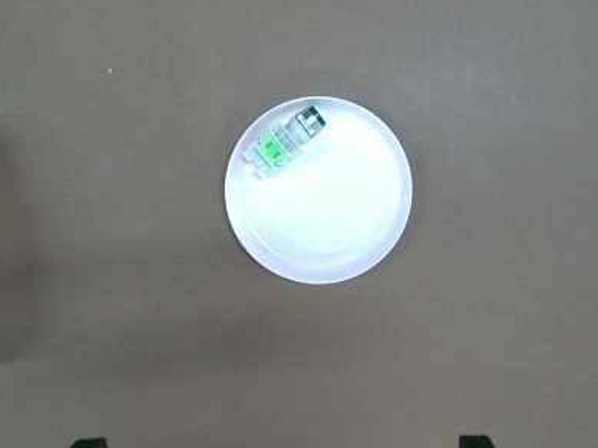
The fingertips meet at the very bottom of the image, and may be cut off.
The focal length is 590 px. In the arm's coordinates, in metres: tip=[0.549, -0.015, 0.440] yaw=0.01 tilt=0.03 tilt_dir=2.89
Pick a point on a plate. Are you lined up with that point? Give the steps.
Plate: pixel (321, 220)
Where the gripper would land: (318, 241)
Gap right in the picture ≈ 0.003 m
Gap up in the picture ≈ 0.021 m
Picture right, in the arm's axes = (cos(yaw), sin(yaw)) = (cos(0.01), sin(0.01)) = (1.000, 0.010)
Picture up, in the arm's axes = (-sin(yaw), cos(yaw)) = (-0.010, 1.000)
Move = gap right × picture right + gap up × picture up = 0.003 × (1.000, 0.010) + 0.021 × (-0.010, 1.000) = (0.003, 0.021) m
Target = tip + move = (0.549, -0.015) + (0.003, 0.021) = (0.552, 0.006) m
Distance to move = √(0.003² + 0.021²) = 0.021 m
Lined up (within 0.02 m)? 0.021 ≥ 0.02, so no
